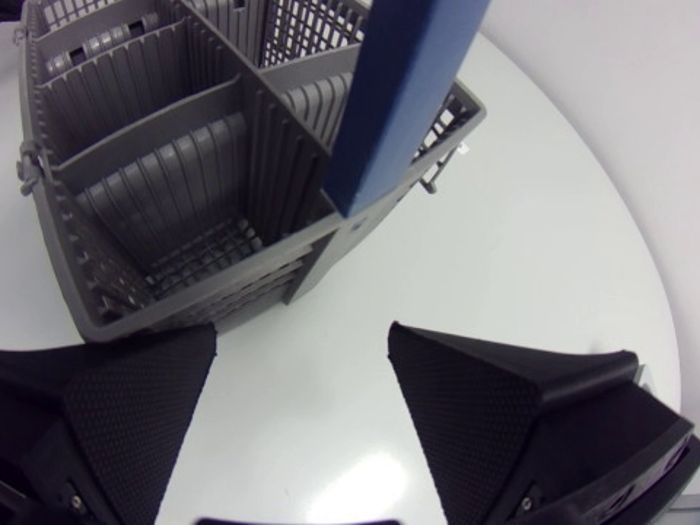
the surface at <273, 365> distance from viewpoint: 17.4 cm
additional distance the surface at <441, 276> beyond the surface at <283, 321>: 4.0 cm
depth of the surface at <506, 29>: 37.2 cm
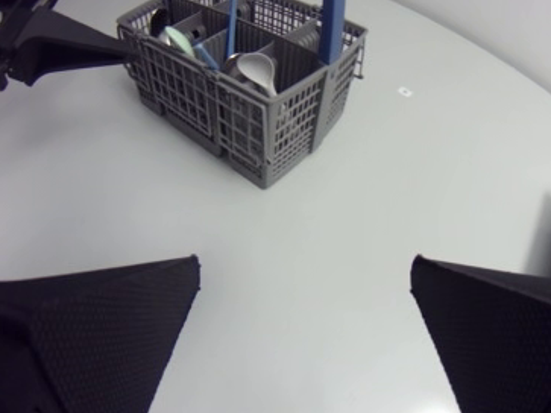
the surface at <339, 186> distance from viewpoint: 33.9 cm
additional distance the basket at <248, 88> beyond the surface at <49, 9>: 8.3 cm
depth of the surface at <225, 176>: 34.1 cm
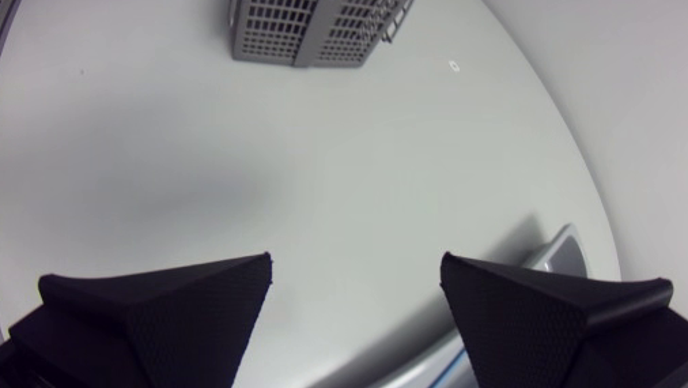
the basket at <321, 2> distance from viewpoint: 21.3 cm
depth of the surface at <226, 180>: 24.0 cm
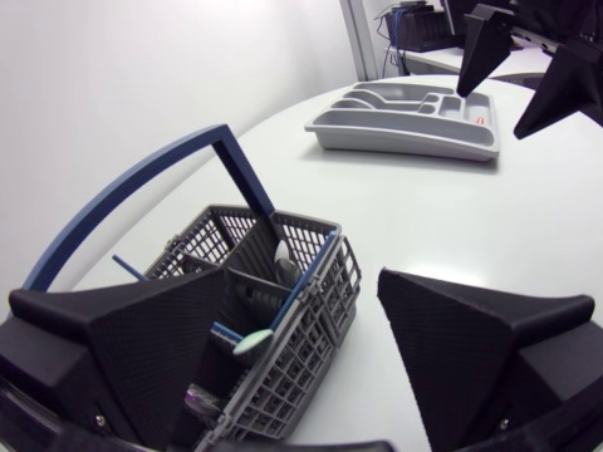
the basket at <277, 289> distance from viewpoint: 19.6 cm
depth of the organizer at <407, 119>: 47.9 cm
